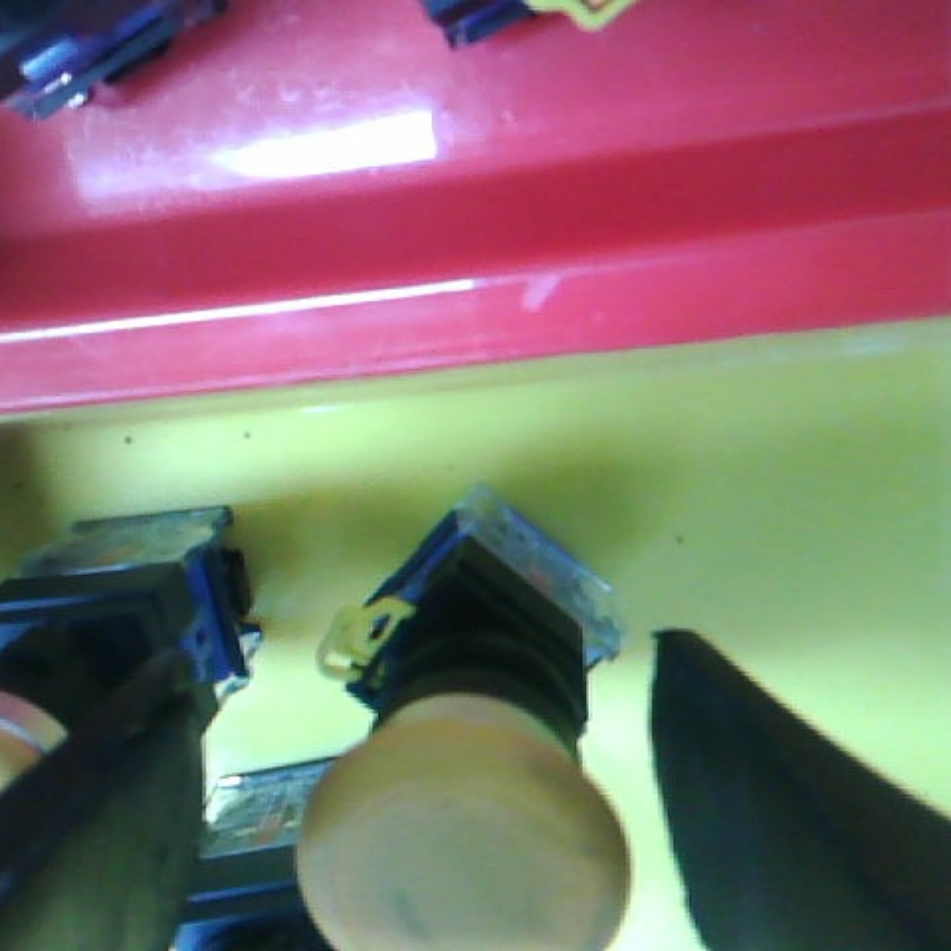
- What is the depth gap between the gripper fingertips and the yellow plastic tray at (819, 516), along the approach direction only (cm)? Roughly is fine. Digits only.
= 6
- Quick one: lateral offset from the jaws to the yellow plastic tray at (819, 516) (cm)? Roughly is fine.
= right: 7
- So how far away from us is the yellow-capped button at (466, 803) in this picture (cm)? Roughly is fine. Digits only.
= 10
